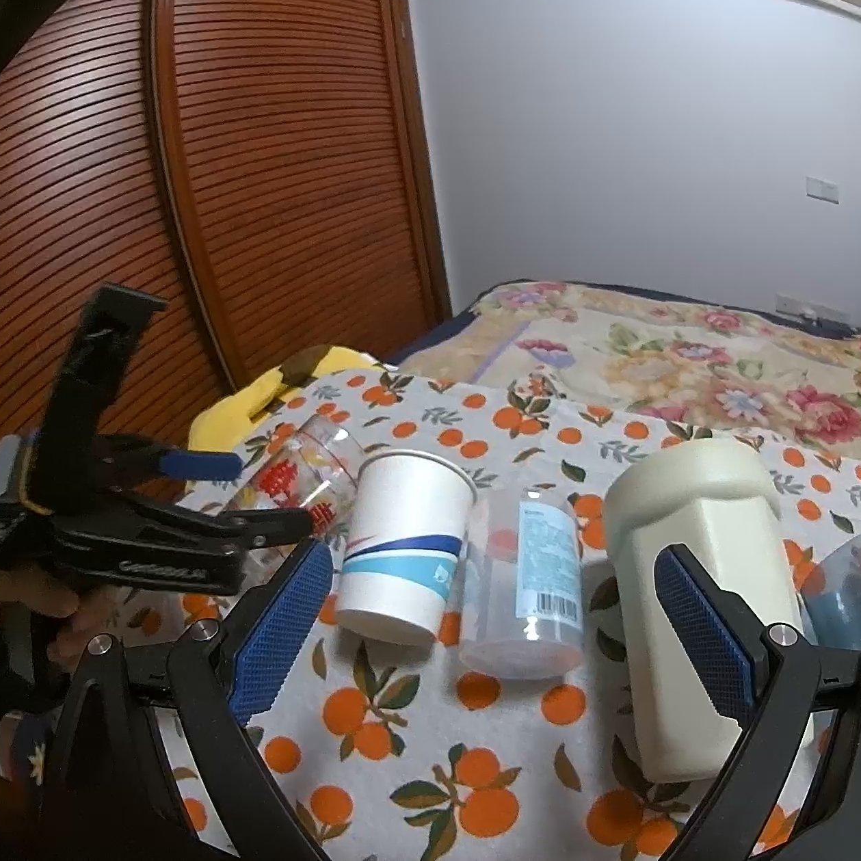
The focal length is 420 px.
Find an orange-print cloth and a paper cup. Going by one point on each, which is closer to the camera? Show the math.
Orange-print cloth: at (396, 751), depth ≈ 14.8 cm
Paper cup: at (407, 526), depth ≈ 18.9 cm
Comparison: 14.8 < 18.9
Closer to the camera: orange-print cloth
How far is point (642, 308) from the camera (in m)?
1.148
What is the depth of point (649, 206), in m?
1.651
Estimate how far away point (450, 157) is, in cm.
186.1
